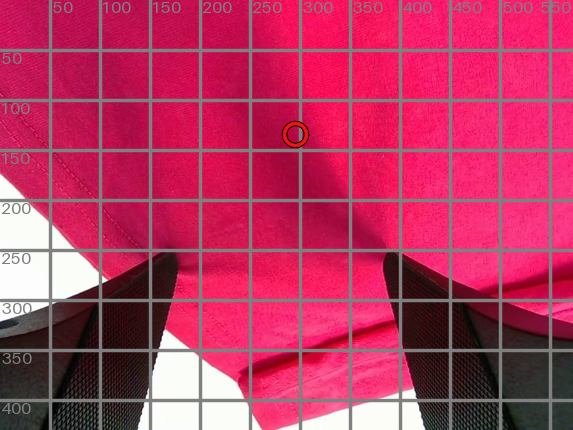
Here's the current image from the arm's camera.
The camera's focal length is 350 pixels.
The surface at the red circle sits 2.1 inches from the gripper's fingertips.
